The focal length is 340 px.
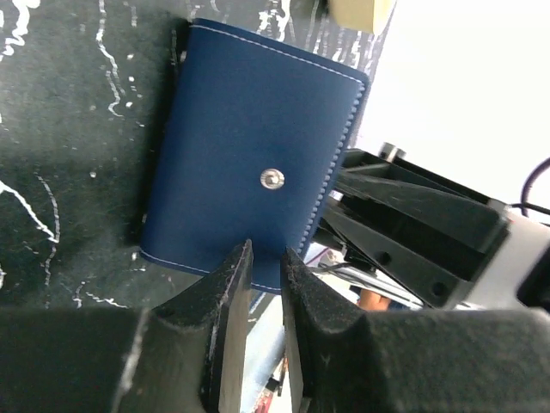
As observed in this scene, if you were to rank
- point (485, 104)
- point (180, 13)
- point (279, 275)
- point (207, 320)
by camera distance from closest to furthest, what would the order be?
point (207, 320)
point (180, 13)
point (279, 275)
point (485, 104)

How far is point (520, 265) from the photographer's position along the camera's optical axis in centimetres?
17.1

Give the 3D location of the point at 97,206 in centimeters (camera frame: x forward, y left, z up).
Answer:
(12.9, 6.6, 0.1)

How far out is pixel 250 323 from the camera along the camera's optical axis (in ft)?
1.368

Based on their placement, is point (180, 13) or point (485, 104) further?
point (485, 104)

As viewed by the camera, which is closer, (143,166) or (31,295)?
(31,295)

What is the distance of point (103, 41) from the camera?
0.107 meters

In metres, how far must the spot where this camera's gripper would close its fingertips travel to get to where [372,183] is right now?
0.072

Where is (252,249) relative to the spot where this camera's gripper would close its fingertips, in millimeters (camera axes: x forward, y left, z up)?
(1, 6, 1)

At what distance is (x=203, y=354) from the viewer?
0.050 meters

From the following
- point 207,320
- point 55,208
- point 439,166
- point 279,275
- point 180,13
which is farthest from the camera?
point 439,166

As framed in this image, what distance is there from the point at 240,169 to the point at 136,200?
4.9cm

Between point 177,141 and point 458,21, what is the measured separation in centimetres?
66.7

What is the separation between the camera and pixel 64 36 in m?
0.096

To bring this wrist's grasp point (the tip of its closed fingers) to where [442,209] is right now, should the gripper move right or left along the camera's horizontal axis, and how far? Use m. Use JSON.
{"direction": "right", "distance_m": 0.093}

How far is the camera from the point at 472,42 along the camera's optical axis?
1.964 feet

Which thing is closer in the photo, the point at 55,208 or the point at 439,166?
the point at 55,208

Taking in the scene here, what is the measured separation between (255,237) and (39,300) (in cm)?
8.5

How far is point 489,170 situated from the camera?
674 millimetres

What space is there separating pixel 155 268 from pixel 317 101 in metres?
0.121

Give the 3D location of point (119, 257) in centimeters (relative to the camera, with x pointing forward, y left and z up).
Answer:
(15.2, 6.7, -2.2)

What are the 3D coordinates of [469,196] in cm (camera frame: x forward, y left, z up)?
(19.6, -11.8, 0.7)

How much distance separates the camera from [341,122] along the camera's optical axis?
0.136 metres

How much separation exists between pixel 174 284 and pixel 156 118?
0.355 feet

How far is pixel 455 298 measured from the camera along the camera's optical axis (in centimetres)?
18.1

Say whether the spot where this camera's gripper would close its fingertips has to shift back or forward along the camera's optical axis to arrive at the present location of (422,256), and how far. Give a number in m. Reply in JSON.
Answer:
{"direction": "forward", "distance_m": 0.035}

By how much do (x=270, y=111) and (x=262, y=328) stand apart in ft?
1.386
